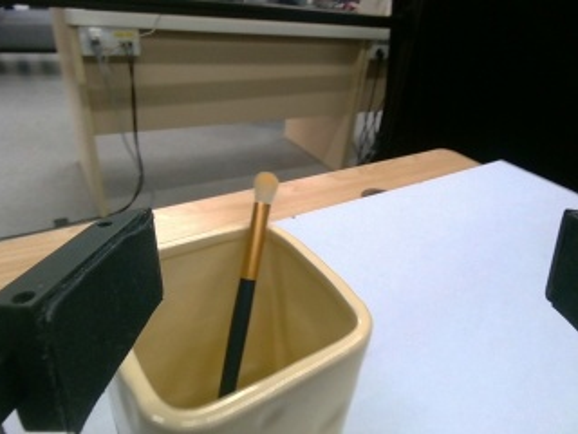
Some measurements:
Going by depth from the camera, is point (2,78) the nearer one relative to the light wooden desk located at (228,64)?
No.
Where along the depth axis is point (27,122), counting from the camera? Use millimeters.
Approximately 2358 millimeters.
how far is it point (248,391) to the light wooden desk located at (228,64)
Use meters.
I'd say 1.548 meters.
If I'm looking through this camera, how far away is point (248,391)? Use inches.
I'd estimate 4.4 inches.
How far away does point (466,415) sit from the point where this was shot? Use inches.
About 9.1 inches.
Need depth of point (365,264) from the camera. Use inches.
Close to 13.7 inches.
